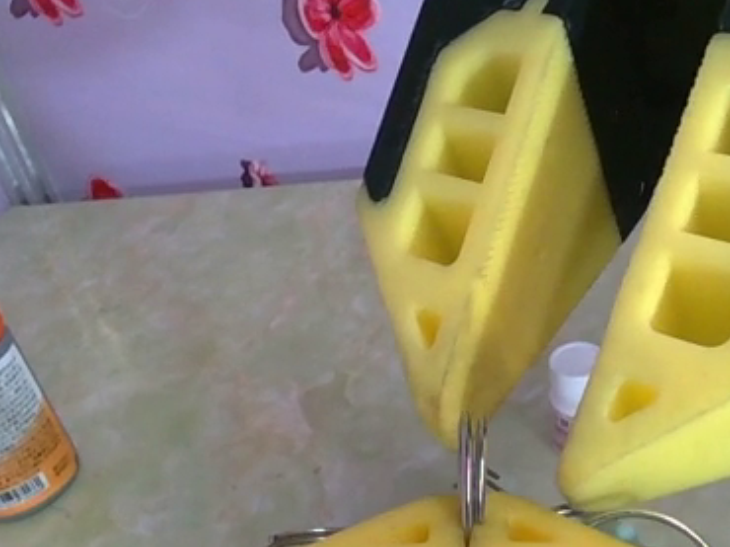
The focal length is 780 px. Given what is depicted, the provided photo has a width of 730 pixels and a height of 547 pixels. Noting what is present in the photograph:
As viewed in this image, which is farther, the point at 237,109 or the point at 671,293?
the point at 237,109

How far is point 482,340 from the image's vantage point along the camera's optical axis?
0.354 feet

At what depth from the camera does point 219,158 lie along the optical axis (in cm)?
77.9

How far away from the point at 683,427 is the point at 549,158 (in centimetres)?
4.5

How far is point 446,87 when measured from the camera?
0.383 ft

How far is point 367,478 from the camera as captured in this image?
37.8cm

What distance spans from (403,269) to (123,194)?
0.767 meters

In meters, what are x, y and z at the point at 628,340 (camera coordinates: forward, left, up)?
(0.094, -0.033, -0.008)

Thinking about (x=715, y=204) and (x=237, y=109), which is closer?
(x=715, y=204)

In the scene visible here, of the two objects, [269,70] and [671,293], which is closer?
[671,293]

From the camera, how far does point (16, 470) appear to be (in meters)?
0.397

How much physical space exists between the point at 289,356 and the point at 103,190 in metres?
0.445

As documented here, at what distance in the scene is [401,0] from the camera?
25.37 inches

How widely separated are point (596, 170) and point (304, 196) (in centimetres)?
55.7

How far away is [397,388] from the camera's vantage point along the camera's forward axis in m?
0.431

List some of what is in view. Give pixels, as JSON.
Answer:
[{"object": "small white cap", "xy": [575, 380]}, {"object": "keyring", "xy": [472, 468]}]

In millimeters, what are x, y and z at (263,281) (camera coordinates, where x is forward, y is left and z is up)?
(564, 71, -5)

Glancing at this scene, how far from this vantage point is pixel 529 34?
111 mm
